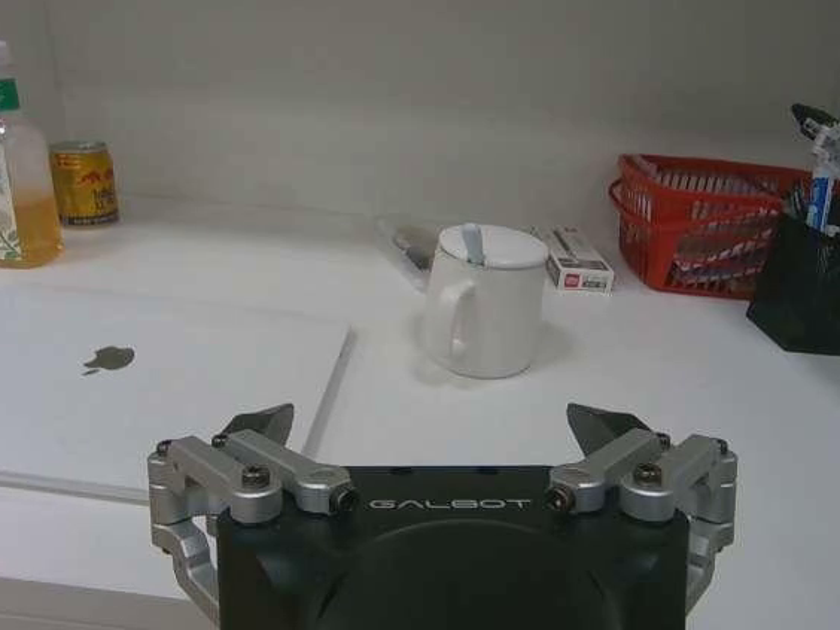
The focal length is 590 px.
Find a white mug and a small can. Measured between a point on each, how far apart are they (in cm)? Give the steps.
White mug: at (489, 303), depth: about 42.3 cm
Small can: at (81, 183), depth: about 64.5 cm
Gap across the image: about 43.6 cm
Depth gap = 64.5 - 42.3 = 22.2 cm
Distance = sqrt(gap across the image^2 + depth gap^2) = sqrt(43.6^2 + 22.2^2) = 48.9 cm
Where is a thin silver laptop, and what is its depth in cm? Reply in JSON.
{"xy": [118, 379], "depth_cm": 39.3}
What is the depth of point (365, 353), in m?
0.470
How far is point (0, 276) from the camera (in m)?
0.547
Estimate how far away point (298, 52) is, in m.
0.712
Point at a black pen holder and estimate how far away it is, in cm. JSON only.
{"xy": [815, 289], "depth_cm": 50.5}
